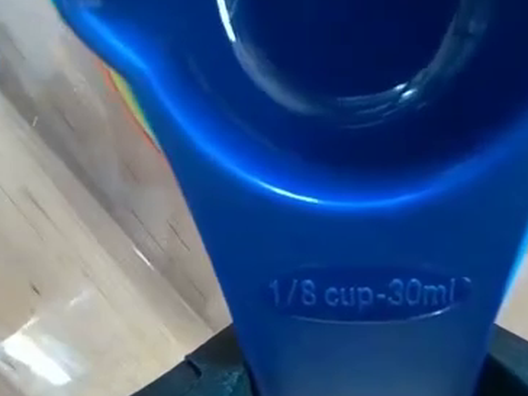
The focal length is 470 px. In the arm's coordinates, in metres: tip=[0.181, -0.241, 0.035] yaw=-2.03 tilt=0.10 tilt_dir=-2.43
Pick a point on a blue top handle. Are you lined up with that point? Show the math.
Blue top handle: at (369, 103)
Going straight down, the gripper lands at: (359, 316)
Offset right in the image ≈ -0.005 m, ignoring height (the point only appears right of the landing spot because of the viewpoint)
Offset up in the image ≈ 0.051 m
Image right, in the arm's axes = (cos(yaw), sin(yaw)) = (cos(-2.03), sin(-2.03)) = (-0.443, -0.896)
Image up, in the arm's axes = (-sin(yaw), cos(yaw)) = (0.896, -0.443)
Move = offset right × image right + offset up × image up = -0.005 × (-0.443, -0.896) + 0.051 × (0.896, -0.443) = (0.048, -0.018) m
Goal = tip + move = (0.181, -0.241) + (0.048, -0.018) = (0.229, -0.259) m
Length of the move = √(0.048² + (-0.018)²) = 0.051 m
Lined up (within 0.02 m)? 0.051 ≥ 0.02, so no
